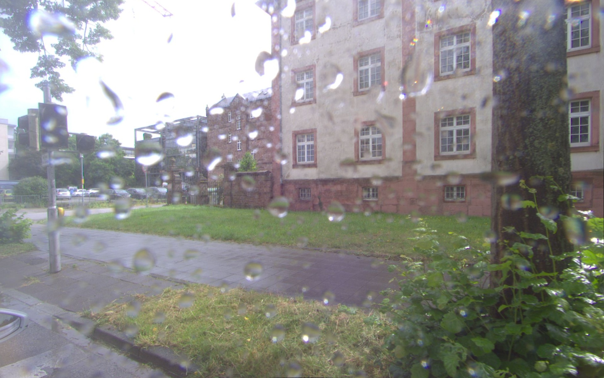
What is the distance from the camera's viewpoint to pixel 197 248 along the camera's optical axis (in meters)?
7.30

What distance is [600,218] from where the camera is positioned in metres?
2.01

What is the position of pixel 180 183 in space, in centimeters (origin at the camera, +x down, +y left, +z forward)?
(-85, 923, 2329)

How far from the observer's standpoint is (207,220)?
1171 centimetres

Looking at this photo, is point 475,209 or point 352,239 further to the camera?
point 475,209

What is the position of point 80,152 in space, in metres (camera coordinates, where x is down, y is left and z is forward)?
(-0.80, 4.38, 6.08)

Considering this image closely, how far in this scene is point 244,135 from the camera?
197 feet

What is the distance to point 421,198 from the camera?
45.4 feet

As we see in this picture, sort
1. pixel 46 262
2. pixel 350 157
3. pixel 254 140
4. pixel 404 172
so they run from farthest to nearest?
1. pixel 254 140
2. pixel 350 157
3. pixel 404 172
4. pixel 46 262

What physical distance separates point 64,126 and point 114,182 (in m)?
79.5

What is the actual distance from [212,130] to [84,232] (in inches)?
2325

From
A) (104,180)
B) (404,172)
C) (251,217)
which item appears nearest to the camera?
(251,217)

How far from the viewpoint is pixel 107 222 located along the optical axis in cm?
1242

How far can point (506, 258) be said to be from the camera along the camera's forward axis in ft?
17.1

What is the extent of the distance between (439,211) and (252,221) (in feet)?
26.6

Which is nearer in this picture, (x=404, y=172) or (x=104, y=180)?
(x=404, y=172)

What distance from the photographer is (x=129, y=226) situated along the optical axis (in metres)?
11.0

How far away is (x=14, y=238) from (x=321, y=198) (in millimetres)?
12060

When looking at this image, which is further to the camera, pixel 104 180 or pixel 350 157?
pixel 104 180

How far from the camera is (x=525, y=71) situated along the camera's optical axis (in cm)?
185

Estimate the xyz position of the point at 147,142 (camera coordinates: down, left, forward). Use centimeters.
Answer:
(-1289, 3976, 7911)

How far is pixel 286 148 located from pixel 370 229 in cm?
1043

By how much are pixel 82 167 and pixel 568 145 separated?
310ft
